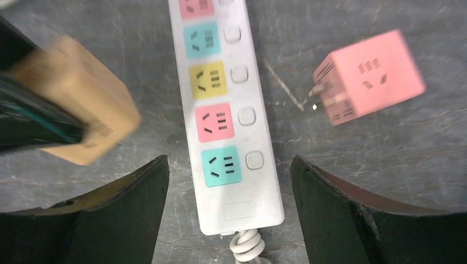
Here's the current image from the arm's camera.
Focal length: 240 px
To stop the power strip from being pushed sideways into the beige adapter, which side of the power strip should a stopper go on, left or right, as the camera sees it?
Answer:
Left
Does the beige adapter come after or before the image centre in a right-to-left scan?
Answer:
After
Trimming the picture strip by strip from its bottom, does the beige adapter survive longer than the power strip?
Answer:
Yes
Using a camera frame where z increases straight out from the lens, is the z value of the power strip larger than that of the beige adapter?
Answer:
Yes
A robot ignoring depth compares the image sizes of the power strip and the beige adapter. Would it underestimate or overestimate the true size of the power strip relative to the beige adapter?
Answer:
Underestimate
